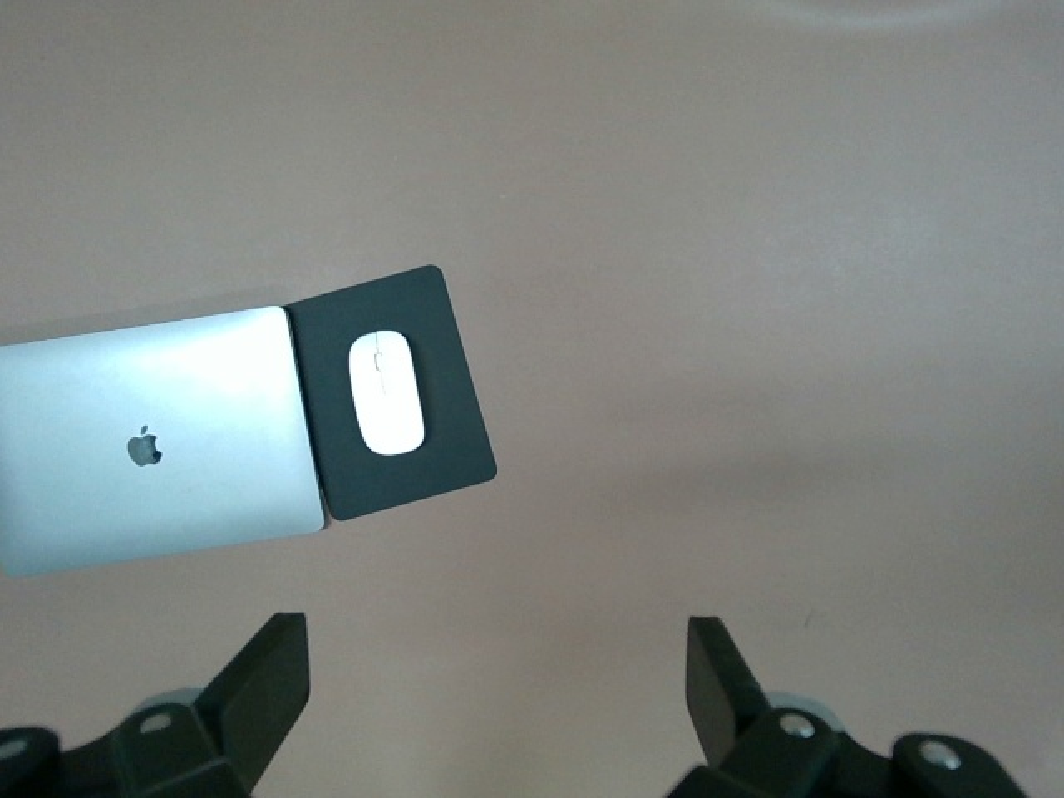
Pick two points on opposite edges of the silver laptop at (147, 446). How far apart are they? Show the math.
True span ≈ 21.0 cm
Edges: (130, 327), (164, 554)
Span in pixels = sqrt((164 - 130)^2 + (554 - 327)^2) = 230 px
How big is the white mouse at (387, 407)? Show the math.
True span ≈ 11.2 cm
Edges: (374, 333), (396, 454)
Span in pixels = sqrt((396 - 374)^2 + (454 - 333)^2) = 123 px
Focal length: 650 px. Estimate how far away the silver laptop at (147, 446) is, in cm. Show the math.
Depth = focal length * true span / span in pixels = 650 * 21.0 / 230 = 59.3 cm
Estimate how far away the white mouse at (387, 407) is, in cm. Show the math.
Depth = focal length * true span / span in pixels = 650 * 11.2 / 123 = 59.2 cm
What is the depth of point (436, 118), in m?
0.580
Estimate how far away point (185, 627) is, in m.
0.609
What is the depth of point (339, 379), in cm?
59.3
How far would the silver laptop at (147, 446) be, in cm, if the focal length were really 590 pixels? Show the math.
Depth = focal length * true span / span in pixels = 590 * 21.0 / 230 = 53.9 cm
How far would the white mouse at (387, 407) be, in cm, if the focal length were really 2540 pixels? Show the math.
Depth = focal length * true span / span in pixels = 2540 * 11.2 / 123 = 231.3 cm
